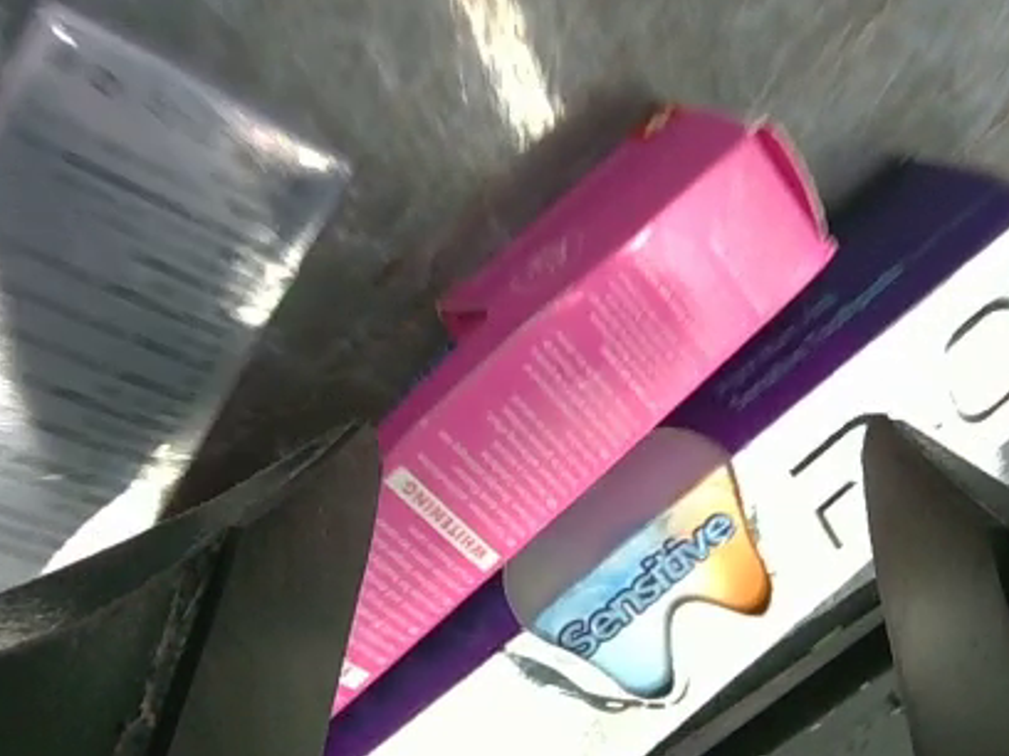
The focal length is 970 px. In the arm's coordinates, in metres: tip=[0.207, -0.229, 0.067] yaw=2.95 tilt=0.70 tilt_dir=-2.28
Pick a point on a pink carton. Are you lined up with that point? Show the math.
Pink carton: at (592, 327)
Going straight down, the gripper lands at: (572, 399)
Gap right in the image: about 0.004 m
Gap up in the image: about 0.013 m
Image right, in the arm's axes = (cos(yaw), sin(yaw)) = (cos(2.95), sin(2.95)) = (-0.982, 0.190)
Image up, in the arm's axes = (-sin(yaw), cos(yaw)) = (-0.190, -0.982)
Move = gap right * image right + gap up * image up = 0.004 * (-0.982, 0.190) + 0.013 * (-0.190, -0.982) = (-0.006, -0.012) m
Target = tip + move = (0.207, -0.229) + (-0.006, -0.012) = (0.201, -0.241) m
Length of the move = sqrt((-0.006)^2 + (-0.012)^2) = 0.013 m
Lined up (within 0.02 m)? 0.013 < 0.02, so yes
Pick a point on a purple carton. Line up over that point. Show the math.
Purple carton: at (723, 532)
Going straight down, the gripper lands at: (572, 399)
Gap right in the image: about 0.029 m
Gap up in the image: about -0.031 m
Image right, in the arm's axes = (cos(yaw), sin(yaw)) = (cos(2.95), sin(2.95)) = (-0.982, 0.190)
Image up, in the arm's axes = (-sin(yaw), cos(yaw)) = (-0.190, -0.982)
Move = gap right * image right + gap up * image up = 0.029 * (-0.982, 0.190) + (-0.031) * (-0.190, -0.982) = (-0.023, 0.036) m
Target = tip + move = (0.207, -0.229) + (-0.023, 0.036) = (0.184, -0.193) m
Length of the move = sqrt((-0.023)^2 + 0.036^2) = 0.043 m
Lined up before moving (within 0.02 m)? 0.043 >= 0.02, so no
